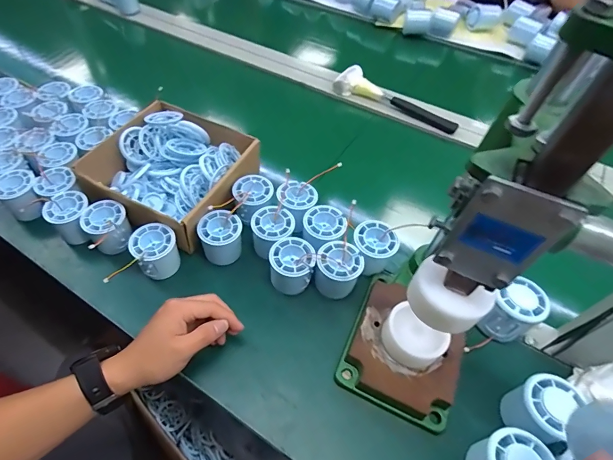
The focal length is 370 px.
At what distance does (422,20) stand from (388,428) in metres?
0.910

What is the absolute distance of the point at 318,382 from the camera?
1.375ft

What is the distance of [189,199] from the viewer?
51.0cm

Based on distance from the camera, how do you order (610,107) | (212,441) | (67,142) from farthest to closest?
(212,441) > (67,142) > (610,107)

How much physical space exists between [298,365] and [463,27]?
98.4 centimetres

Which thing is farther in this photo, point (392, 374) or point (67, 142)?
point (67, 142)

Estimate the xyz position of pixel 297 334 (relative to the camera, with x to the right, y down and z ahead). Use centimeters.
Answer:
(-1.3, 12.7, 45.2)

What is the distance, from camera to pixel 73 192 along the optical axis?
475mm

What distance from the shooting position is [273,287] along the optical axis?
478mm

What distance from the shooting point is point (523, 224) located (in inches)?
9.39

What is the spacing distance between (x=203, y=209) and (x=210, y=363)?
18.4 cm

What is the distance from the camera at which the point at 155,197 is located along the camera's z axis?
20.11 inches

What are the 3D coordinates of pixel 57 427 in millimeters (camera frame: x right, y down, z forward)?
(-237, 188, 330)

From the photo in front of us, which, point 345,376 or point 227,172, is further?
point 227,172

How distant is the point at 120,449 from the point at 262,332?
0.297 m

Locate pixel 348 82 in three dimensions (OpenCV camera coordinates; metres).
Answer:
(0.080, -0.291, 0.741)

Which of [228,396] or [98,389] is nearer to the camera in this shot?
[98,389]

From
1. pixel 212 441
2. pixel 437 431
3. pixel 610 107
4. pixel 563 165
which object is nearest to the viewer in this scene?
pixel 610 107

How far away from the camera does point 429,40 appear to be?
3.147 feet

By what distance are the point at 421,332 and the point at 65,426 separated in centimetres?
36.5

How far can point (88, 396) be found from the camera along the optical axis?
1.112 feet

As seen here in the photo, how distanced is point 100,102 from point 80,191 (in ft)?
0.647

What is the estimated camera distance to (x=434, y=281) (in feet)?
1.048
